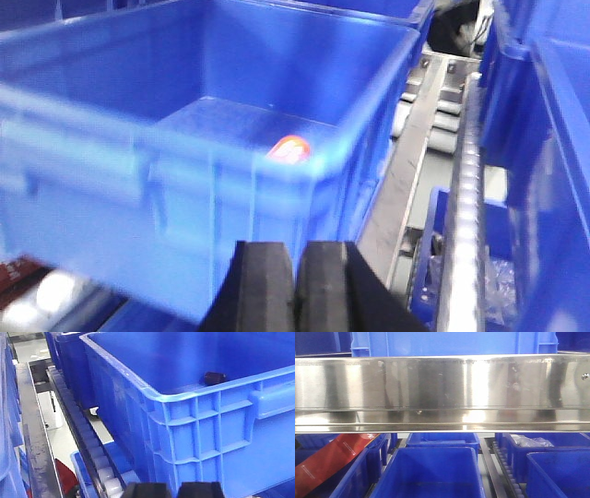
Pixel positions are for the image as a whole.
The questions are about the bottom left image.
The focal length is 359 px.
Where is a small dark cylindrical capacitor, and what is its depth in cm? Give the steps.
Position in the image: (216, 377)
Edge pixels: (203, 379), (225, 379)
Apparent size = 225 - 203 = 22 px
Real size: about 4.9 cm
Depth = focal length * real size / apparent size = 359 * 4.9 / 22 = 80.0 cm
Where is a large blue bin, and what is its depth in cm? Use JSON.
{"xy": [197, 434], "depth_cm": 36.3}
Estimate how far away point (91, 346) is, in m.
0.591
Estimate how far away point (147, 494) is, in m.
0.107
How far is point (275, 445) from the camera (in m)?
0.428
